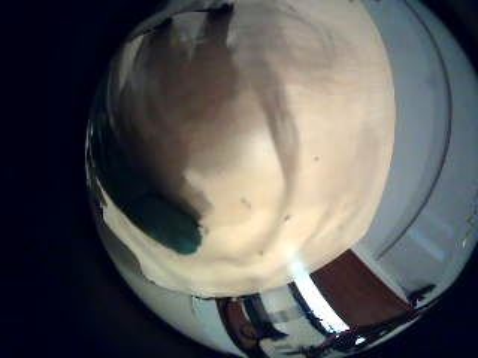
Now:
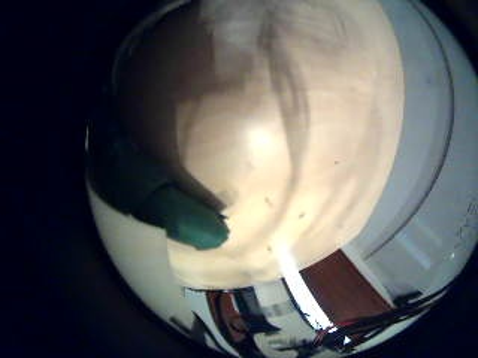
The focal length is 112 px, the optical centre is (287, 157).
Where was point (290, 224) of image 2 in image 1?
[278, 229]
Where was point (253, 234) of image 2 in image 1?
[239, 240]
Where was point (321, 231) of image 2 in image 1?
[319, 236]
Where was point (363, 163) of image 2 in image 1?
[355, 159]
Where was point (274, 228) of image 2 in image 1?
[260, 234]
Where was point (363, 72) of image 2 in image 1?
[337, 59]
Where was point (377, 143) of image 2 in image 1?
[369, 136]
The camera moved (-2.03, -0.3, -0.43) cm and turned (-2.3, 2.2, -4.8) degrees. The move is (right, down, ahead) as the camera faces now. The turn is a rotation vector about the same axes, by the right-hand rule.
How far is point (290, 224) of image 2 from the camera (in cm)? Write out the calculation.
Match in image 1: (278, 229)
Lens distortion: too large to triangulate
Depth: about 9.7 cm
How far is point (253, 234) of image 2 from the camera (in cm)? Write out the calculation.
Match in image 1: (239, 240)
Lens distortion: too large to triangulate
Depth: about 8.5 cm
